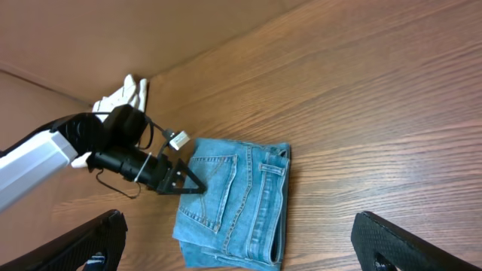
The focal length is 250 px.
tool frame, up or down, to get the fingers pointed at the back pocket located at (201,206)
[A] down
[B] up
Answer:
A
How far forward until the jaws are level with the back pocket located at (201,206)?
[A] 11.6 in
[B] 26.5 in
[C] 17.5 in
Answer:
A
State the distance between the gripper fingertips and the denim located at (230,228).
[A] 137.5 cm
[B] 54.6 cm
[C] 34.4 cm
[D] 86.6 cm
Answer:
C
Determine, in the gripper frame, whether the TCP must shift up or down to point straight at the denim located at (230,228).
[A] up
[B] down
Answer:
B
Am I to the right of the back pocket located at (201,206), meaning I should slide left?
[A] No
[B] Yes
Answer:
B
